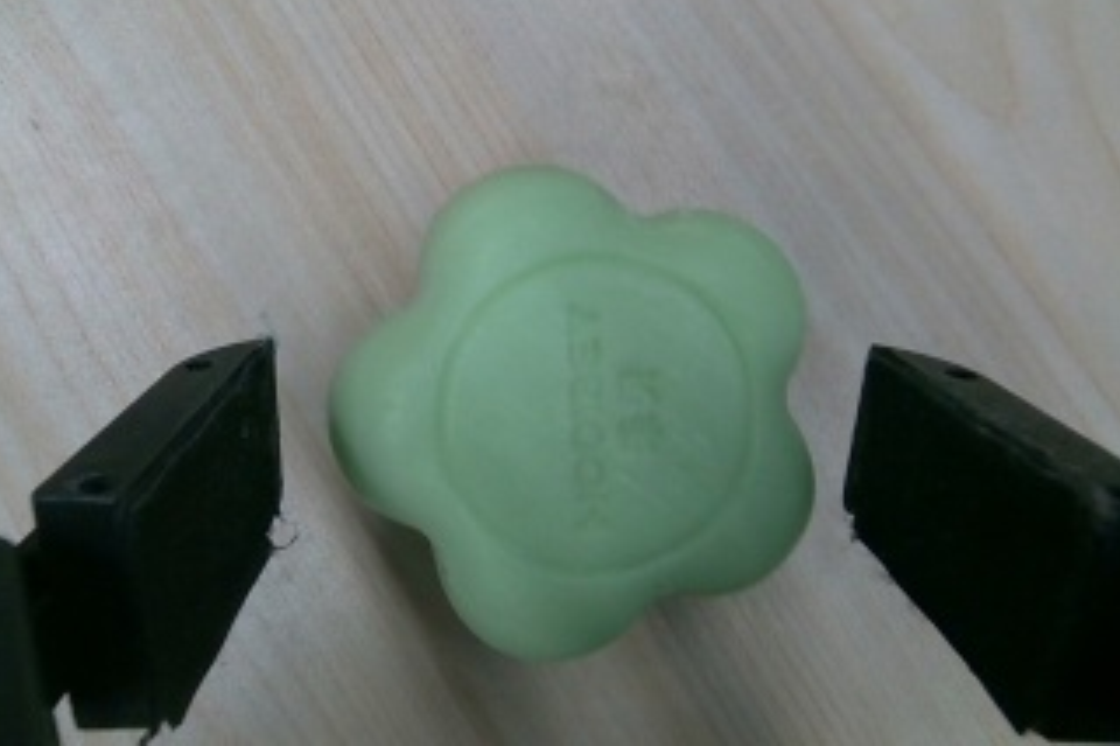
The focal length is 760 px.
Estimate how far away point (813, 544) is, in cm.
13.3
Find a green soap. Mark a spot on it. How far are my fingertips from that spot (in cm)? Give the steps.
Where the fingertips would meet: at (548, 369), depth ≈ 11.2 cm
Green soap: at (565, 429), depth ≈ 9.3 cm
Ahead = object depth - fingertip depth = 9.3 - 11.2 = -1.9 cm
Right of the fingertips ≈ 0.1 cm
Down from the fingertips ≈ 0.6 cm
Total distance = √(ahead² + right² + down²) = √((-1.9)² + 0.1² + 0.6²) = 2.0 cm
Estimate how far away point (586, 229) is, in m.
0.096
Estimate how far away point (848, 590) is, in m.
0.133
